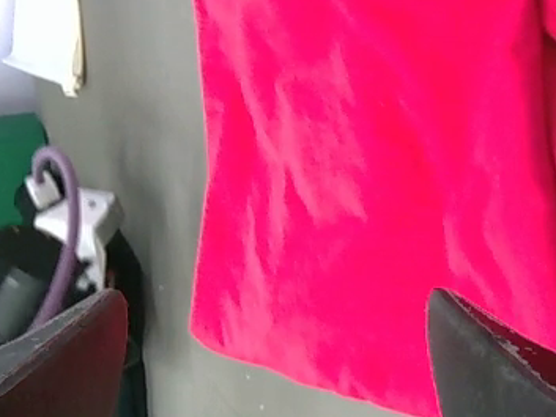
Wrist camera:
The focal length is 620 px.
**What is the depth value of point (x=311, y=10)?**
20.6 centimetres

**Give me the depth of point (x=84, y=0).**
50.1 centimetres

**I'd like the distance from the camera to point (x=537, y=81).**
15.6 centimetres

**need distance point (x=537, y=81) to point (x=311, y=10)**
8.1 centimetres

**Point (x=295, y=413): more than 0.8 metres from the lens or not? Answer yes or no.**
no

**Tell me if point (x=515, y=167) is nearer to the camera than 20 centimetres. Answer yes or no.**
yes

